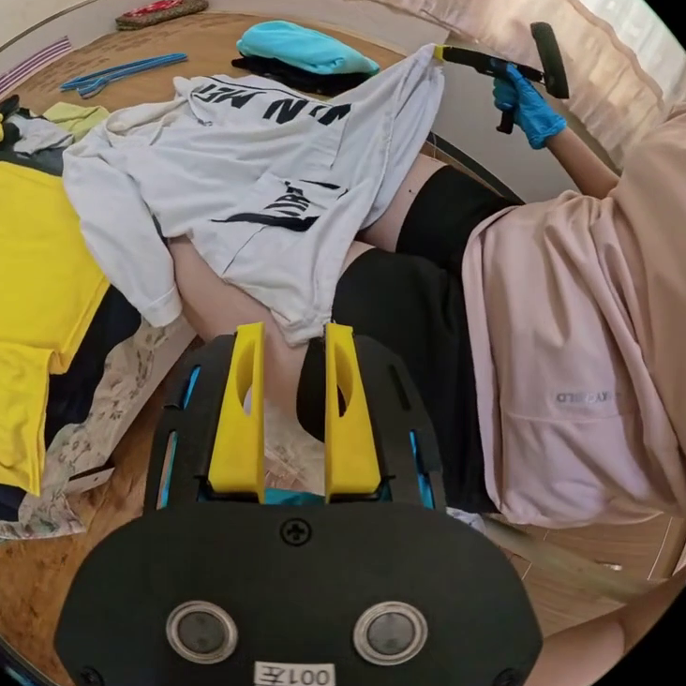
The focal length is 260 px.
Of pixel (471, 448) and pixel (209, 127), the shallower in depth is pixel (471, 448).
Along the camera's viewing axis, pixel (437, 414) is 198 millimeters out.
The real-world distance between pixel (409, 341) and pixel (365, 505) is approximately 163 millimeters.
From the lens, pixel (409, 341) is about 206 millimeters away.
